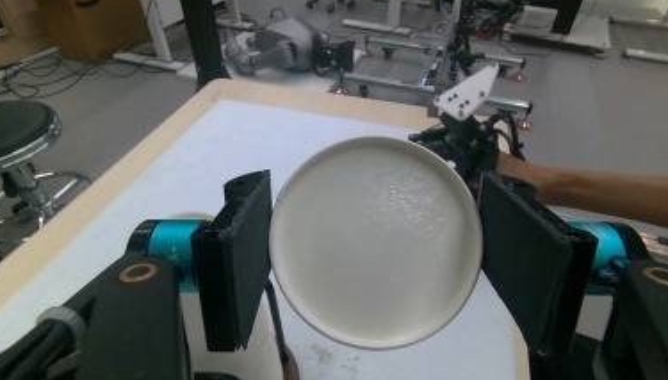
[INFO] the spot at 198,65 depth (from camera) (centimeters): 143.2
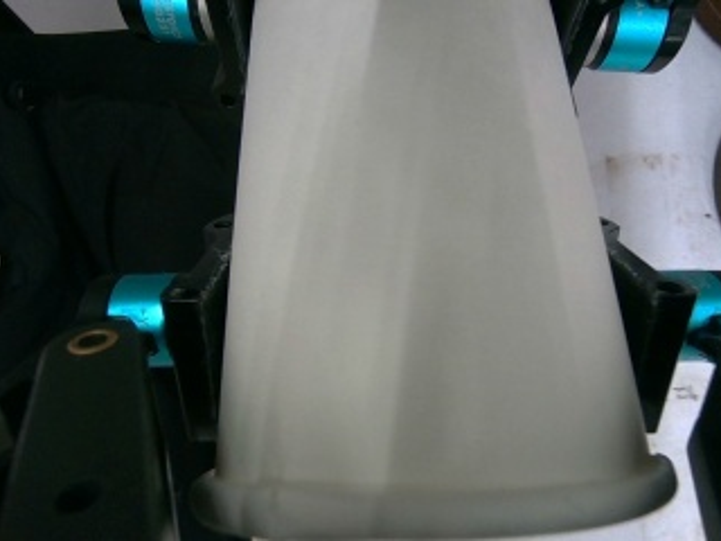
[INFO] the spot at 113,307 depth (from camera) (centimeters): 8.2
